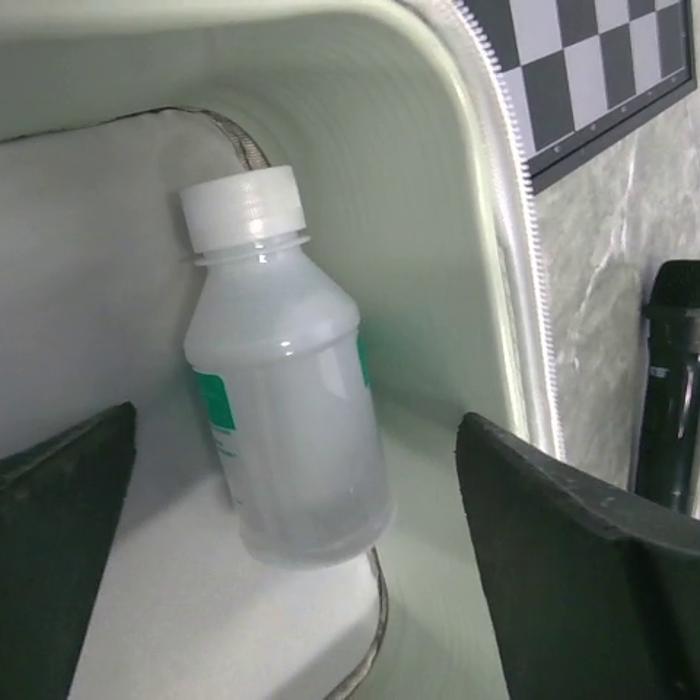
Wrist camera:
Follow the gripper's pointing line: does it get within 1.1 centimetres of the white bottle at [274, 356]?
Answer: no
